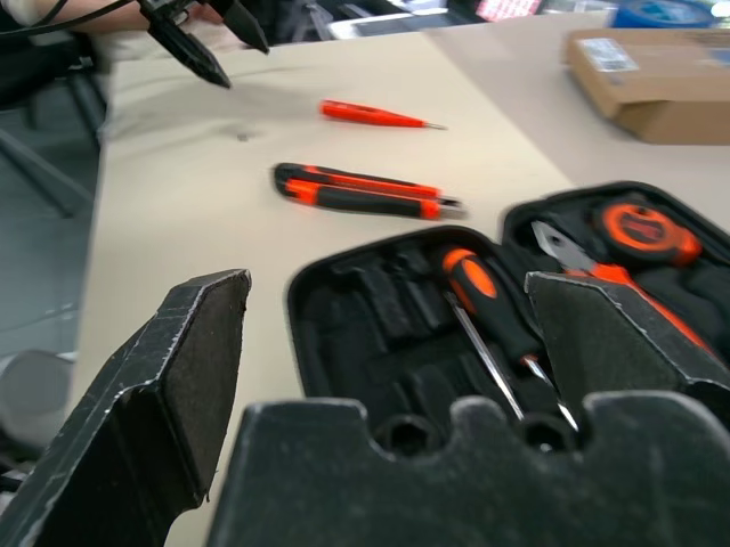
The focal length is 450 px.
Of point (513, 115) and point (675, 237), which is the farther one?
point (513, 115)

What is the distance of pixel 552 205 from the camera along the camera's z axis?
0.317 meters

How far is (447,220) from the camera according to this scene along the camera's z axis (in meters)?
0.342

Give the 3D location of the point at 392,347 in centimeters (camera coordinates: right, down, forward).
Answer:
(1.8, 4.4, 25.9)

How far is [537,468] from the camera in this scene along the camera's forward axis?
0.045 meters

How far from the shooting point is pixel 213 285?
0.080 meters

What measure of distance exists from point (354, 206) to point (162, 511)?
29.7 centimetres

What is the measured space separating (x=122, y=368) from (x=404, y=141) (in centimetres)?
38.8

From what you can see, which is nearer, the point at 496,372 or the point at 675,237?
the point at 496,372

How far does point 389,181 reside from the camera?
1.166 ft

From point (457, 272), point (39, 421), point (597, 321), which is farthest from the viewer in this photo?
point (39, 421)

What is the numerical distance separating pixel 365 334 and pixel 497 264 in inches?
3.73

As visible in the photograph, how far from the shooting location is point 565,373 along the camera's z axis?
3.42 inches

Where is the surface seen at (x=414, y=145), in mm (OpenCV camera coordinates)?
(49, -115, 413)

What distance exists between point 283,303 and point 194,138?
228 millimetres

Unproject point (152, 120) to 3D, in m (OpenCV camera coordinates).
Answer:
(-0.210, -0.152, 0.450)

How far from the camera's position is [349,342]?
0.856 feet

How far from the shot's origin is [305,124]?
441 mm

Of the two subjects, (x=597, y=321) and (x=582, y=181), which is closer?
(x=597, y=321)

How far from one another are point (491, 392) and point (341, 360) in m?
0.081

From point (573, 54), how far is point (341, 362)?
1.423 feet

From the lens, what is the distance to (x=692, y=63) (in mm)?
420

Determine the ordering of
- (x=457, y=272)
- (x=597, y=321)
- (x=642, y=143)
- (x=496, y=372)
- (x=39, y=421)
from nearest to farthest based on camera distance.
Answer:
(x=597, y=321) → (x=496, y=372) → (x=457, y=272) → (x=39, y=421) → (x=642, y=143)
